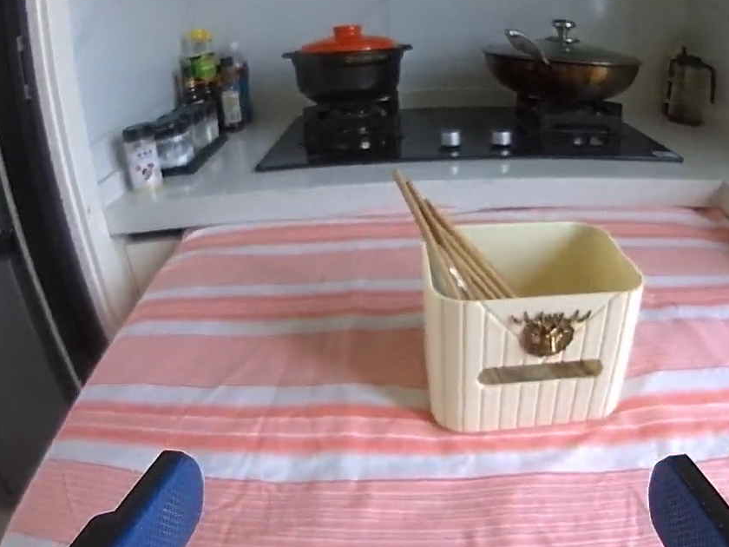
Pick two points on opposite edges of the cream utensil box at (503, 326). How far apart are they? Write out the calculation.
Actual size ≈ 15.8 cm
Endpoints: (424, 330), (636, 321)
Size in the image = sqrt((636 - 424)^2 + (330 - 321)^2) = 212 px
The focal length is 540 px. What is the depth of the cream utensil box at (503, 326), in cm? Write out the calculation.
Depth = focal length * actual size / size in the image = 540 * 15.8 / 212 = 40.2 cm
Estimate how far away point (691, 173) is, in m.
0.813
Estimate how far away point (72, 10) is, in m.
0.599
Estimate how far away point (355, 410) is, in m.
0.444
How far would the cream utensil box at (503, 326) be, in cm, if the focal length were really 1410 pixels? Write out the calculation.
Depth = focal length * actual size / size in the image = 1410 * 15.8 / 212 = 105.1 cm
